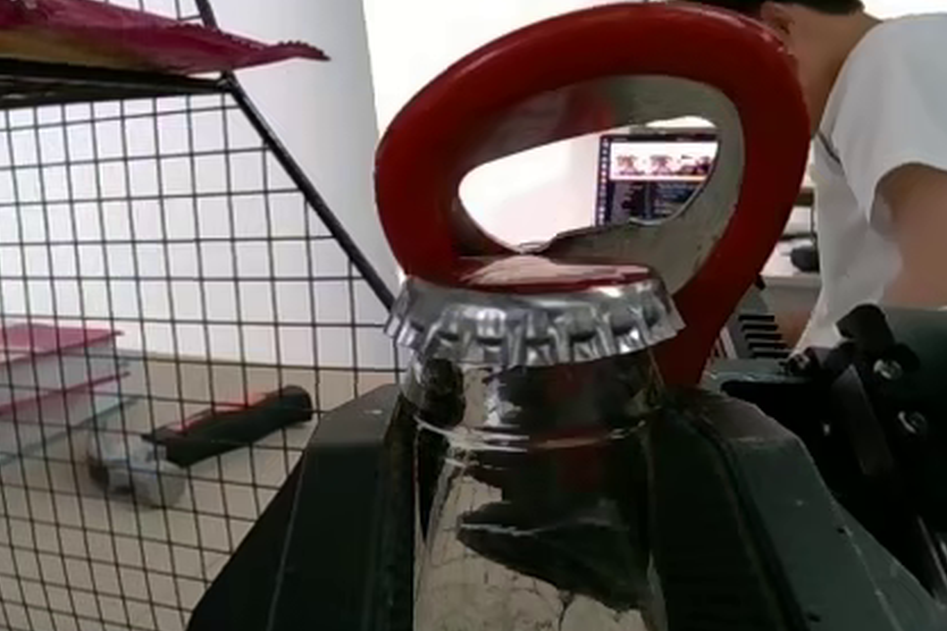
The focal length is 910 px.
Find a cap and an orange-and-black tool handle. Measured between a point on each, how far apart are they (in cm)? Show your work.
Cap: pixel (525, 312), depth: about 7.5 cm
Orange-and-black tool handle: pixel (580, 73), depth: about 7.9 cm
Offset in the image plane: about 2.2 cm
Depth offset = 7.9 - 7.5 = 0.4 cm
Distance = sqrt(offset in the image plane^2 + depth offset^2) = sqrt(2.2^2 + 0.4^2) = 2.2 cm
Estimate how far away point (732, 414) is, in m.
0.08
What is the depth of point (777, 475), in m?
0.07
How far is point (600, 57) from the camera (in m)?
0.08
